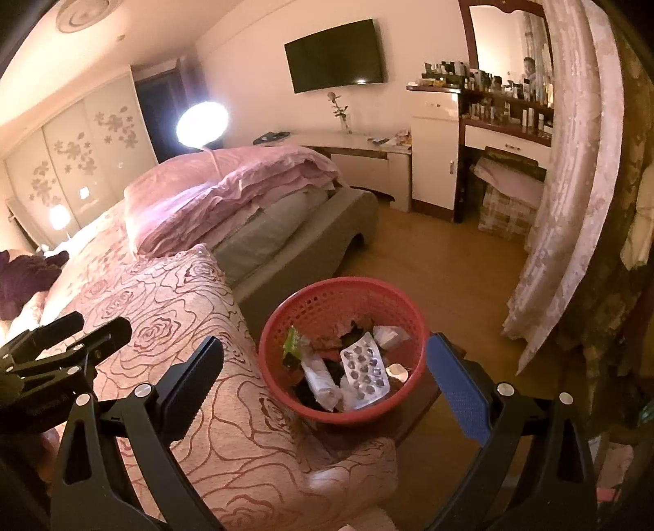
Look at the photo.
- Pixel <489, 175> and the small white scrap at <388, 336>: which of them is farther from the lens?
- pixel <489, 175>
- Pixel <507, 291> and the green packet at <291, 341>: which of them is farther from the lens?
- pixel <507, 291>
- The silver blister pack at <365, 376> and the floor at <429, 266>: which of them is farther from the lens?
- the floor
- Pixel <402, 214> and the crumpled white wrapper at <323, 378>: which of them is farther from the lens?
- pixel <402, 214>
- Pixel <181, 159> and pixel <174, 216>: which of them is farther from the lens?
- pixel <181, 159>
